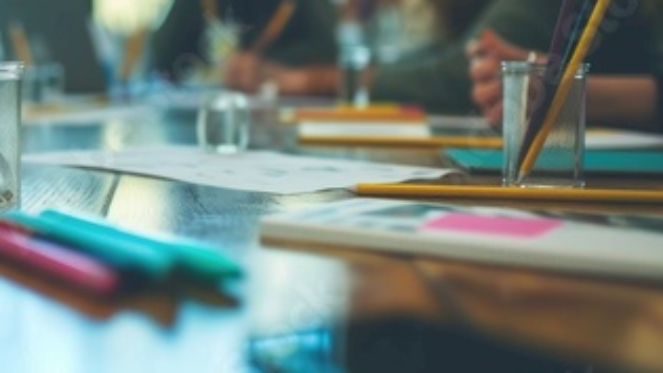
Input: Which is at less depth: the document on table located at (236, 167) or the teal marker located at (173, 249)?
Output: teal marker
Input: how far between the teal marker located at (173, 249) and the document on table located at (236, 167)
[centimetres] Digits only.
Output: 42.5
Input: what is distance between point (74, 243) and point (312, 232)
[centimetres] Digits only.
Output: 14.2
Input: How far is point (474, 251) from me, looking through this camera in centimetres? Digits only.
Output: 81.7
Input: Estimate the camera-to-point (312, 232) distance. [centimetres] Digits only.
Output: 87.0
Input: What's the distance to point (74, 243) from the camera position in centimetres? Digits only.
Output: 80.0
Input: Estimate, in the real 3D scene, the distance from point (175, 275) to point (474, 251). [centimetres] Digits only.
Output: 15.5
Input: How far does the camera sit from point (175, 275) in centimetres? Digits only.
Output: 78.0
